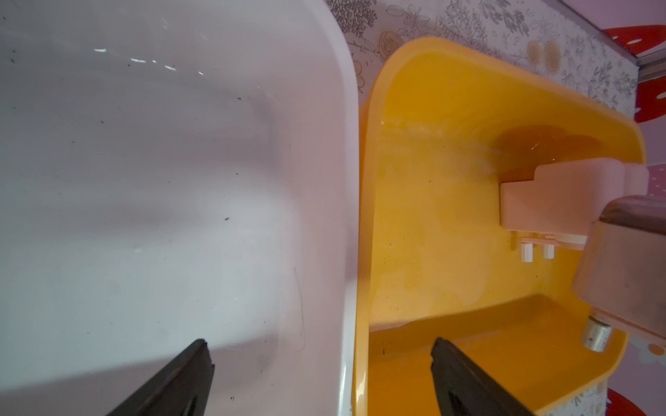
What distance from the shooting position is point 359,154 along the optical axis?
0.12m

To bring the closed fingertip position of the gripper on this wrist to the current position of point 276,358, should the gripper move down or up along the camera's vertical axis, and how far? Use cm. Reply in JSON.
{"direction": "down", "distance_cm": 5.1}

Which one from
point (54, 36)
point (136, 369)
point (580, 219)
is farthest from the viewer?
point (580, 219)

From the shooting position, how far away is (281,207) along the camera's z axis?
0.17m

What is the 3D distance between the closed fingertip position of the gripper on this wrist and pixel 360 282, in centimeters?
3.6

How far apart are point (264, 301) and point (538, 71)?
1.261 feet

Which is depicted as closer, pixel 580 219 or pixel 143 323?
pixel 143 323

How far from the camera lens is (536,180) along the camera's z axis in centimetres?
22.7

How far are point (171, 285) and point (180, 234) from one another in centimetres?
3.1

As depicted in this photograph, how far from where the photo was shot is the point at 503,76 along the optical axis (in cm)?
15.1

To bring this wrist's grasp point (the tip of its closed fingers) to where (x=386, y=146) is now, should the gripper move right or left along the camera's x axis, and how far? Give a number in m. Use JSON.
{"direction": "right", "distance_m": 0.053}

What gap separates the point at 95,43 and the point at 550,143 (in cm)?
38.1

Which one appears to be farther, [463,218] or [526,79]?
[463,218]

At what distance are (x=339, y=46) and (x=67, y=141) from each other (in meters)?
0.15

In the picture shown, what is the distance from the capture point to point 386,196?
0.661ft

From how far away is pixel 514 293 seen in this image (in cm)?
28.0

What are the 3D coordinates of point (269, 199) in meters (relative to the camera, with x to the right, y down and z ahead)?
(-0.039, -0.010, 0.166)

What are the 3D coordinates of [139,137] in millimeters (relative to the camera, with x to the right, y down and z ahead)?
(-108, -43, 137)

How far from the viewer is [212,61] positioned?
0.14 meters

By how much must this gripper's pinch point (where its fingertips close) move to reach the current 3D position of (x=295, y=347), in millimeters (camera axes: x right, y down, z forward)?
(-22, 46, 84)

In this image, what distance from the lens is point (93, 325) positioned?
13.3 centimetres

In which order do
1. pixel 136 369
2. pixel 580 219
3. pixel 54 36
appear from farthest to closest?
1. pixel 580 219
2. pixel 136 369
3. pixel 54 36

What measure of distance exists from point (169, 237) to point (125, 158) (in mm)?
49

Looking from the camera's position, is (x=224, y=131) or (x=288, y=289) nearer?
(x=224, y=131)

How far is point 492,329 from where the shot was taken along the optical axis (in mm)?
267

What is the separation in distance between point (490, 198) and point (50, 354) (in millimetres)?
366

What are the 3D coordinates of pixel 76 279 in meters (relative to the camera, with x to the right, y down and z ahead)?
(-0.139, 0.034, 0.130)
